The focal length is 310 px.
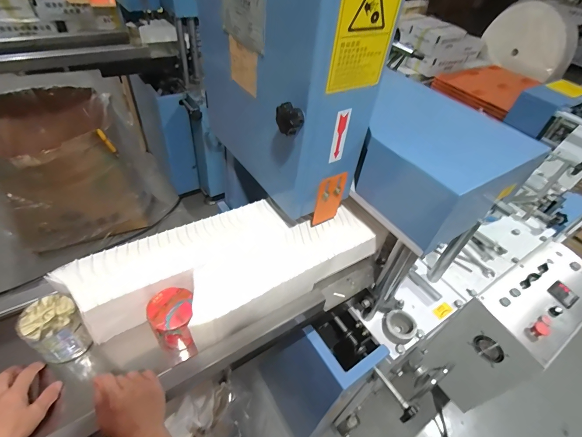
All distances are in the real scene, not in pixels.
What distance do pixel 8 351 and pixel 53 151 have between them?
0.966m

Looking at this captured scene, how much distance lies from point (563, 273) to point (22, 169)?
2.054 meters

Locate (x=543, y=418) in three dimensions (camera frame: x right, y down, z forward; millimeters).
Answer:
(1063, 842, 1287)

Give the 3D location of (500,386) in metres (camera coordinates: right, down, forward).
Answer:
(0.637, 0.510, 0.928)

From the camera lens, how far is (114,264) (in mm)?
573

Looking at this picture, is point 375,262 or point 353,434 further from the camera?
point 353,434

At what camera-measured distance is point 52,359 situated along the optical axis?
0.516 metres

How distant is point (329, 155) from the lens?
0.545 metres

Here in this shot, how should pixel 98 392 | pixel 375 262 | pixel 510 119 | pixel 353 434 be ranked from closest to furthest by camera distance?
pixel 98 392, pixel 375 262, pixel 353 434, pixel 510 119

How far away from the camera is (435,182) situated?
0.656 metres

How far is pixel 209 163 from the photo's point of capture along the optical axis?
1.787 meters

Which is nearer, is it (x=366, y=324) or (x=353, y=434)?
(x=366, y=324)

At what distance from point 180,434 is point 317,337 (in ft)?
1.166

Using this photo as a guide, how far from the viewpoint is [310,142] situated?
1.666ft

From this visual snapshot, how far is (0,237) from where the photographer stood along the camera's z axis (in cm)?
143.0

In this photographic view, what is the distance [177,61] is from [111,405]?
1580 mm

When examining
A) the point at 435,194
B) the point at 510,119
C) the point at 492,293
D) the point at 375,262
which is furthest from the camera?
the point at 510,119

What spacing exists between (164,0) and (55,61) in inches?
24.35

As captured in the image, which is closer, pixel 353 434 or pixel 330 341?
pixel 330 341

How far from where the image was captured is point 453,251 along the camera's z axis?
2.714ft

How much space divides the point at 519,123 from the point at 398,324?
2017 mm

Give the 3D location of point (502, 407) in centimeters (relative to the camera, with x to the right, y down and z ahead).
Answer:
(89.6, 79.8, 129.6)

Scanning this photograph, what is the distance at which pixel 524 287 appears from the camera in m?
0.955
